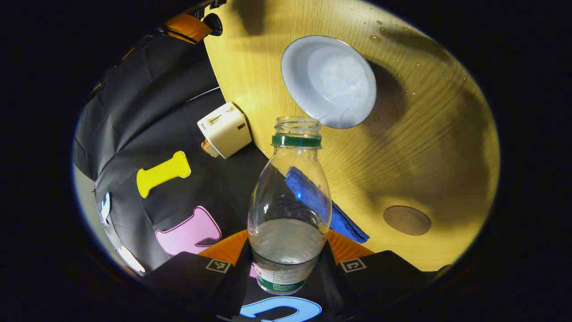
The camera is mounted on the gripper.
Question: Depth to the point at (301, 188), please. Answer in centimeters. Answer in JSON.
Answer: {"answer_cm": 7.9}

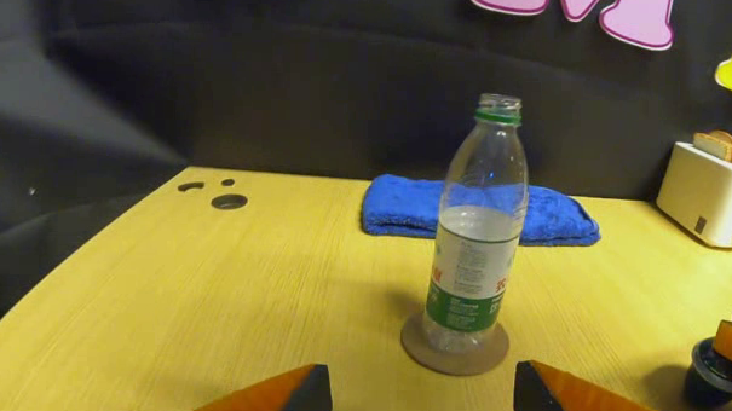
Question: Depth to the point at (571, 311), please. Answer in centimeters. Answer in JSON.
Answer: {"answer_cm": 31.6}

